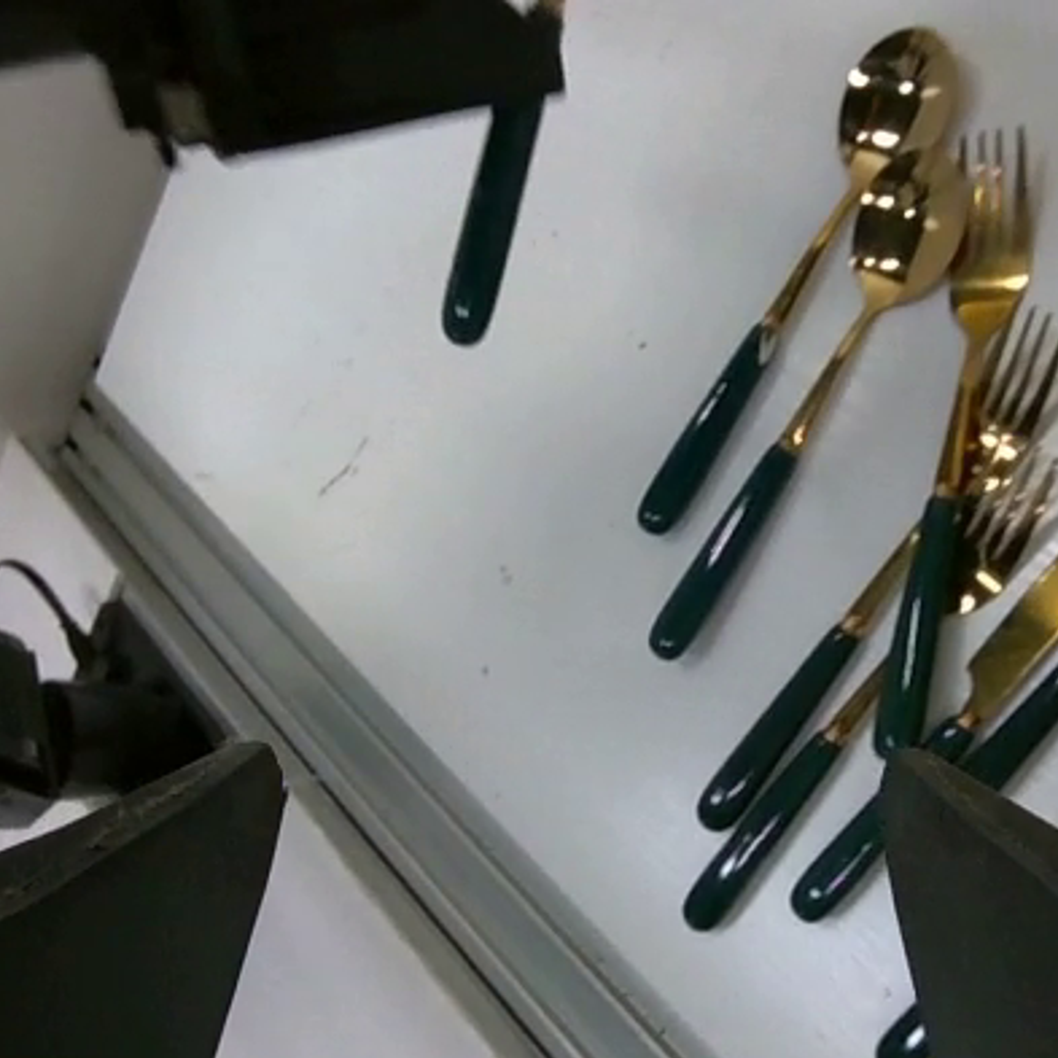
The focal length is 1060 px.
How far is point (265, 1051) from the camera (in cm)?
49.3
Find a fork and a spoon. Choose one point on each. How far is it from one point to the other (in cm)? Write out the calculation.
Fork: at (989, 281), depth ~ 32.0 cm
Spoon: at (900, 92), depth ~ 32.9 cm
Offset in the image plane ~ 6.7 cm
Depth offset = 32.9 - 32.0 = 0.9 cm
Straight-line distance = sqrt(offset in the image plane**2 + depth offset**2) = sqrt(6.7**2 + 0.9**2) = 6.8 cm
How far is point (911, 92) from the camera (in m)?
0.326
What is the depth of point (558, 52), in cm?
25.0
